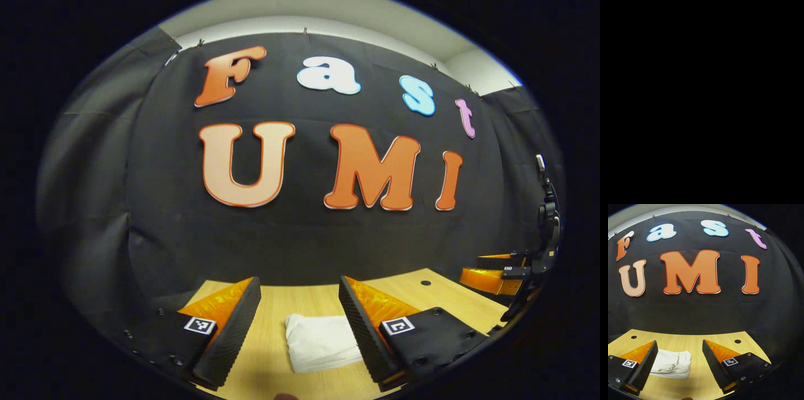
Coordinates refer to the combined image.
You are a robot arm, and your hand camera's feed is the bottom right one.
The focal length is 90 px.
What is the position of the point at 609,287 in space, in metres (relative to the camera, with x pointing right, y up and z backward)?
(-0.806, 0.167, -0.386)

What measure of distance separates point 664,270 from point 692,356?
2.035 ft

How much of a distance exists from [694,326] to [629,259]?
0.78 m

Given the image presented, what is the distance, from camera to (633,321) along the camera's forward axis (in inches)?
22.24

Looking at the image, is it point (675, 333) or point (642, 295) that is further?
point (675, 333)

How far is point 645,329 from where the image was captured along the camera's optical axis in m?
0.60

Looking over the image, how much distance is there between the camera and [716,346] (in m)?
0.12

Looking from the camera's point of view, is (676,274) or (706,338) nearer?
(676,274)

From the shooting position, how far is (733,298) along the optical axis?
1.899 ft

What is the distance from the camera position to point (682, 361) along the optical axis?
34.3 centimetres

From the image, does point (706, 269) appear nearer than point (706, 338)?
Yes

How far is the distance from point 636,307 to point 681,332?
0.44 metres

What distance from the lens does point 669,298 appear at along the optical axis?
0.53 meters

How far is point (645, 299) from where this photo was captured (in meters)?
0.51

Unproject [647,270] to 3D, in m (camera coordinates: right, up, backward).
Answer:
(-0.363, 0.242, -0.438)

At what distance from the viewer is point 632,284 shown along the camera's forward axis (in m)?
0.46

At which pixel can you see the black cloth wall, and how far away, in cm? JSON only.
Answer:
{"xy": [693, 313], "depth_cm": 59.0}

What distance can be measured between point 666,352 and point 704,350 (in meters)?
0.42

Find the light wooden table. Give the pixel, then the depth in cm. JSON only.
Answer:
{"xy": [693, 343], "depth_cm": 55.8}
